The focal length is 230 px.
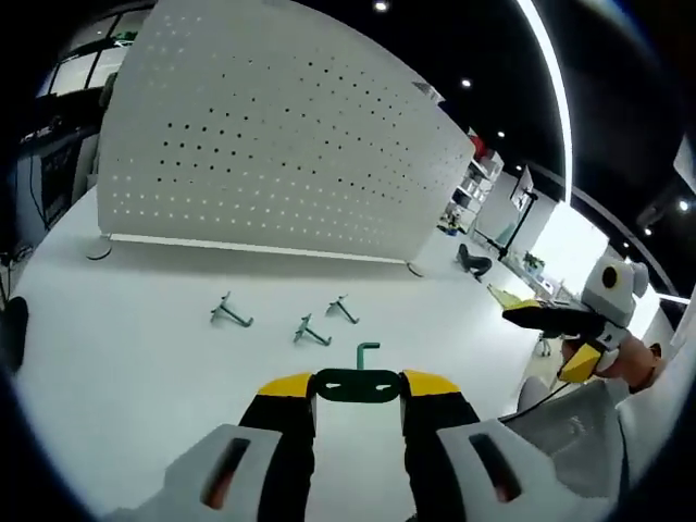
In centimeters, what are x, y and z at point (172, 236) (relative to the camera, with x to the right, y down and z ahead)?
(-27.8, -4.6, 27.1)

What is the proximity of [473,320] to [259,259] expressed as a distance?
499 millimetres

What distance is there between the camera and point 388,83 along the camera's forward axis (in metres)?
0.284

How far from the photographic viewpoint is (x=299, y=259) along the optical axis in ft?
1.348

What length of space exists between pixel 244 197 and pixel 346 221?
197mm

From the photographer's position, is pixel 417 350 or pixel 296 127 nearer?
pixel 296 127

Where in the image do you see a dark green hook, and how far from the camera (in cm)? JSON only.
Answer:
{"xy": [358, 377], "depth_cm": 10.3}

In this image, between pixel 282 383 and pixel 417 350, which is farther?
pixel 417 350

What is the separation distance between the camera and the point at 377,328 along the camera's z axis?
1.109ft

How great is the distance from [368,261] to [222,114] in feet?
1.361

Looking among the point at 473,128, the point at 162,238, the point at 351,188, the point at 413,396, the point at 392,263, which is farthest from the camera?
the point at 473,128

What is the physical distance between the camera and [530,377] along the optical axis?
79.6 cm

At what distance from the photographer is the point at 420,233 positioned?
0.571 m

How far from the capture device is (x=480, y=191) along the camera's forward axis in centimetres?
413.3

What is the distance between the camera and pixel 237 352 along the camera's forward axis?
204 mm

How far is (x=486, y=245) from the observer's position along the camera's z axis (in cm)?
209.6

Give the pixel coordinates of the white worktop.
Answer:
(131, 326)

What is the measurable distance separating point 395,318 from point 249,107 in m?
0.393

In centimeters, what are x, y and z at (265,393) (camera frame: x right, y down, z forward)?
(-4.0, 5.7, 8.8)
